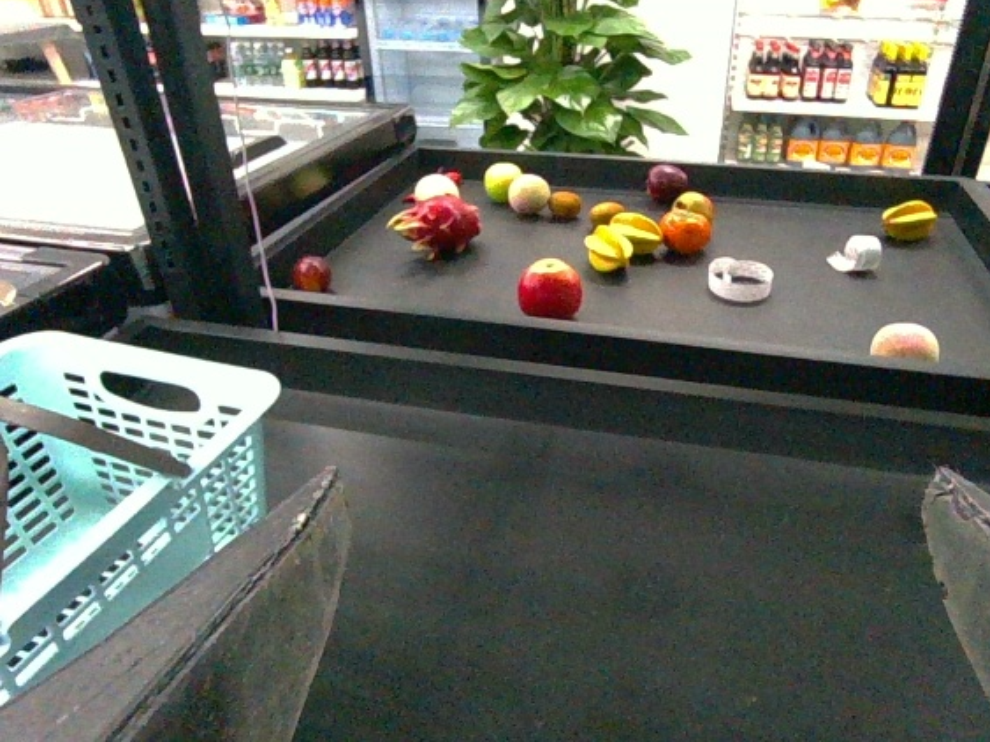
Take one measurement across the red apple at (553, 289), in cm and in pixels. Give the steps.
True span ≈ 9.4 cm
Edges: (517, 289), (582, 289)
Span in the image = 582 − 517 = 65 px
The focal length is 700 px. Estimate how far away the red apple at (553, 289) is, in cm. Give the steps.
Depth = focal length × true span ÷ span in the image = 700 × 9.4 ÷ 65 = 101.2 cm
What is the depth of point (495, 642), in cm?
57.8
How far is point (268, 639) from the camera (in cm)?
7.8
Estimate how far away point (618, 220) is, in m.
1.211
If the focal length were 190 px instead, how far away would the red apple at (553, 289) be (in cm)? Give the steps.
Depth = focal length × true span ÷ span in the image = 190 × 9.4 ÷ 65 = 27.5 cm
